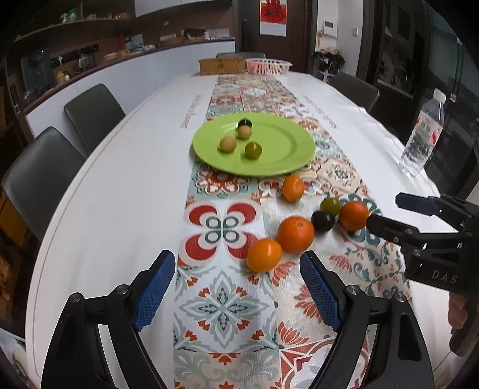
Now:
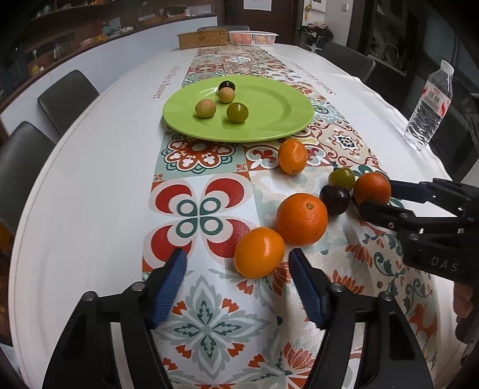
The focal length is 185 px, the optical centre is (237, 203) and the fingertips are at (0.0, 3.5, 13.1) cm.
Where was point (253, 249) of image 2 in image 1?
[260, 251]
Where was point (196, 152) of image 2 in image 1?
[220, 180]
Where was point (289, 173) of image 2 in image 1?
[290, 201]
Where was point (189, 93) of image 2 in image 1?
[213, 127]
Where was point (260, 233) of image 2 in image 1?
[265, 241]
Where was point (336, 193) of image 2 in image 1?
[323, 217]
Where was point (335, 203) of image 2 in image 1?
[322, 224]
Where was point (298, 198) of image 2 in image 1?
[292, 219]
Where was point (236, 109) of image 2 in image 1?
[252, 148]
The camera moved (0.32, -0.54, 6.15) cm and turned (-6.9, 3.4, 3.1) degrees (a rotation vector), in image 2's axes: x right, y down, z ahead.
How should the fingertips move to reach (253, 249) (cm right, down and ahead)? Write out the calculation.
Same point in image 1: (260, 251)
Lens distortion: small
Without the rotation = (260, 251) rotated by (6.9, -3.4, -3.1) degrees = (250, 227)
Disparity in y = 227 - 249 = -22 px
Pixels from centre = 227 - 203 = 24 px
Depth = (focal length * move down - pixels from centre * move ahead) / disparity = (185 * (-0.54) - 24 * 6.15) / (-22) = (-99.9 - 147.6) / (-22) = -247.5 / (-22) = 11.2 cm
Right of the camera = (x - centre x) * depth / focal length = (253 - 237) * 11.2 / 185 = 1.0 cm
Down from the camera = (y - centre y) * depth / focal length = (249 - 203) * 11.2 / 185 = 2.8 cm
Offset = (right, down, depth) - fingertips = (1.0, 2.8, 11.2) - (0.0, 3.5, 13.1) = (1.0, -0.7, -1.9) cm
Is that point where the fingertips would close? maybe
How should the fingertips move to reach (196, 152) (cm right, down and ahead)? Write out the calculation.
Same point in image 1: (220, 180)
Lens distortion: too large to triangulate
Estimated depth: about 20.0 cm
Right of the camera: about -4.7 cm
Down from the camera: about -5.8 cm
Offset = (right, down, depth) - fingertips = (-4.7, -5.8, 20.0) - (0.0, 3.5, 13.1) = (-4.7, -9.3, 6.9) cm
Is that point where the fingertips would close? no
